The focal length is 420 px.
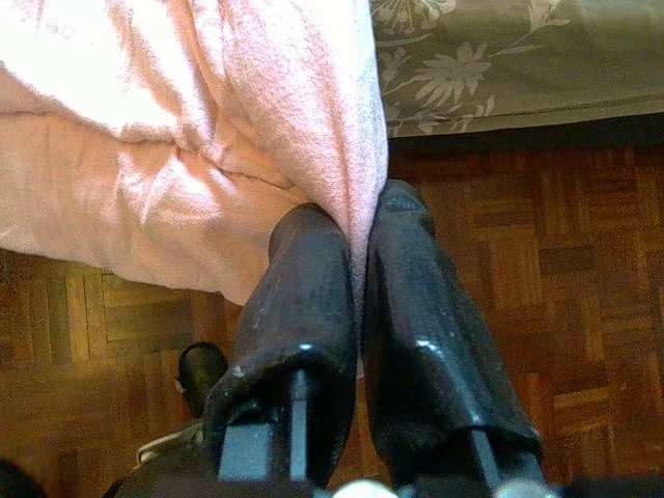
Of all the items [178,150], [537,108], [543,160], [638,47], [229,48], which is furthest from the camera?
[543,160]

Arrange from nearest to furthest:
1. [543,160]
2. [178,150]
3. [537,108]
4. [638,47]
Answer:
[178,150] < [638,47] < [537,108] < [543,160]

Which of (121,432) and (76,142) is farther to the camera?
(121,432)

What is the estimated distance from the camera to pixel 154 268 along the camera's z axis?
5.15 inches

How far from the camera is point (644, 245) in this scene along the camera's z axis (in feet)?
2.975

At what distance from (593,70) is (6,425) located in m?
0.941

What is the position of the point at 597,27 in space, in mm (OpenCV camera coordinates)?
(269, -218, 408)

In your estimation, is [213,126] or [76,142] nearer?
[213,126]

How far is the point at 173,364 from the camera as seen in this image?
675 millimetres

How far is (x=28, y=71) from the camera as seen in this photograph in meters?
0.119

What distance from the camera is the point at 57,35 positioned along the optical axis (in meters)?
0.119

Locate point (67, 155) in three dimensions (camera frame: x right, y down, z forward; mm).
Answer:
(-85, -30, 134)

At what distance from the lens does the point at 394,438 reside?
6.7cm

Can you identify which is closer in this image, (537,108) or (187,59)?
(187,59)

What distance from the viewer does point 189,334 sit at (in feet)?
2.234

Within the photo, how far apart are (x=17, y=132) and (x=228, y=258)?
9.6 centimetres

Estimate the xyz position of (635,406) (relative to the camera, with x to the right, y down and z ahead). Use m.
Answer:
(0.661, 0.346, 0.879)

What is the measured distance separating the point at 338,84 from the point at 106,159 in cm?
8.4

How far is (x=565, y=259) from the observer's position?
856mm

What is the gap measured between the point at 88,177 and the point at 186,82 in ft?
0.170

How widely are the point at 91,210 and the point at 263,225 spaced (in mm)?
69

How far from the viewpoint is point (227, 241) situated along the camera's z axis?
110 millimetres

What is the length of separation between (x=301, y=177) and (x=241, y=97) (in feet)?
0.079
